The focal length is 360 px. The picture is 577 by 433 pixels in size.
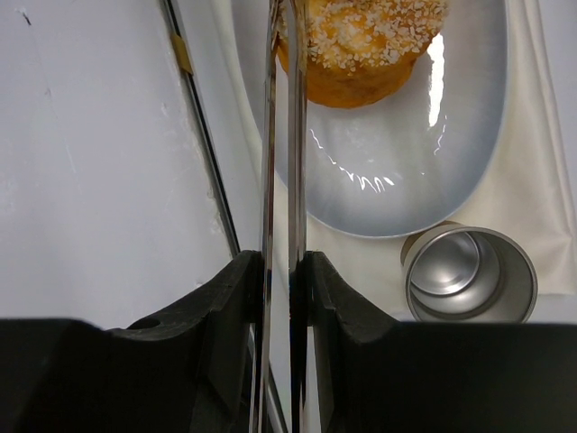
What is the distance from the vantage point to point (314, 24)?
0.660ft

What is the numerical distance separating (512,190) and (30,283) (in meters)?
0.515

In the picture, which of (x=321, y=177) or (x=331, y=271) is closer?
(x=331, y=271)

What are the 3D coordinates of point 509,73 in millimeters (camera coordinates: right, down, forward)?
(160, -105, 263)

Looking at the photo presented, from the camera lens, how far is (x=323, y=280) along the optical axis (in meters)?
0.108

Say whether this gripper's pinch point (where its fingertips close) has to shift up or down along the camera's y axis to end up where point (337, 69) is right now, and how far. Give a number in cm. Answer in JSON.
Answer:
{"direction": "up", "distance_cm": 10.5}

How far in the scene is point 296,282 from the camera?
0.427ft

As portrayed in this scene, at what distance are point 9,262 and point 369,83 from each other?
1.496ft

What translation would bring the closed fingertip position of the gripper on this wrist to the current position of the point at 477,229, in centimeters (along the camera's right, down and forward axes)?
(11.5, -1.0, 6.3)

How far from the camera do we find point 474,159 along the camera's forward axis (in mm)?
262

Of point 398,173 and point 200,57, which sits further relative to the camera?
point 200,57

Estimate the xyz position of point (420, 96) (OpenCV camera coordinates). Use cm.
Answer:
(9.8, -9.3, 27.9)

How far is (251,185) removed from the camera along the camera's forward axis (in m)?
0.333

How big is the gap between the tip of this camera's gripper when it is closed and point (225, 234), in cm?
20.7

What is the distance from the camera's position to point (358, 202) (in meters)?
0.298

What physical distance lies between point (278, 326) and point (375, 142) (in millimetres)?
199

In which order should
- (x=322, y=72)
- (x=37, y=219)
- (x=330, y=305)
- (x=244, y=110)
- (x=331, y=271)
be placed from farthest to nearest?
(x=37, y=219), (x=244, y=110), (x=322, y=72), (x=331, y=271), (x=330, y=305)

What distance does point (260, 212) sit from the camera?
325mm

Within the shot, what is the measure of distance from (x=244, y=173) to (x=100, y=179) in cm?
16.2

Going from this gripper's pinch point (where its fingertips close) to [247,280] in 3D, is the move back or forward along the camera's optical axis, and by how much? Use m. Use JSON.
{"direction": "back", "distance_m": 0.029}

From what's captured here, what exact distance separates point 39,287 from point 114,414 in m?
0.469

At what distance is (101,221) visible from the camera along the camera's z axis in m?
0.377

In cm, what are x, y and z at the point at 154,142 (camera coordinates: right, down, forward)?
(-14.0, -7.1, 34.8)

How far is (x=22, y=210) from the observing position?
1.316 feet

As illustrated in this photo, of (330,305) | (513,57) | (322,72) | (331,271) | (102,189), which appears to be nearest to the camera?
(330,305)

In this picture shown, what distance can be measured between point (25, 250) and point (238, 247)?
0.875ft
